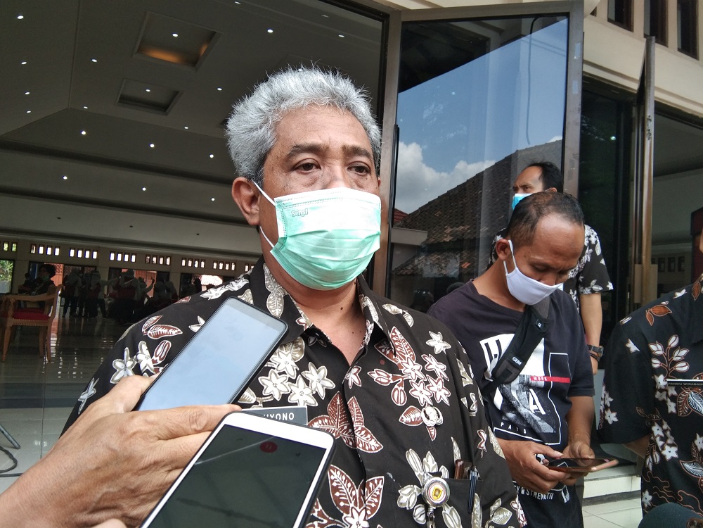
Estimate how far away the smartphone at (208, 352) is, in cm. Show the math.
Edges: (242, 300), (145, 410)
Actual size across the view ≈ 14.4 cm
Apparent size = √((242 - 145)² + (410 - 300)²) = 147 px
Focal length ≈ 630 px
Distance = focal length · actual size / apparent size = 630 · 14.4 / 147 = 61.7 cm
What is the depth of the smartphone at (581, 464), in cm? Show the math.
Edges: (547, 462), (616, 462)
Actual size across the view ≈ 14.7 cm
Apparent size = 616 - 547 = 69 px
Distance = focal length · actual size / apparent size = 630 · 14.7 / 69 = 134.2 cm
